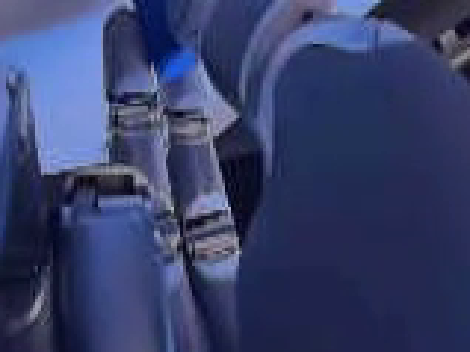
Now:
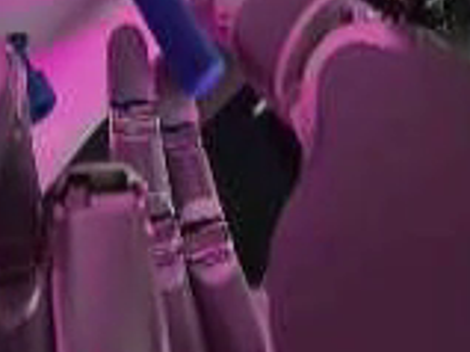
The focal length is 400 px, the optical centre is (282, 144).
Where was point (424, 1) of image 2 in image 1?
out of view
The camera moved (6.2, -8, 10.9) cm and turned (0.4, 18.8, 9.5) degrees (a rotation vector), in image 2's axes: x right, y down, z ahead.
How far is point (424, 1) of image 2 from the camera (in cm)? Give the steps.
Match in image 1: out of view, so can't triangulate
Estimated depth ≈ 55.8 cm
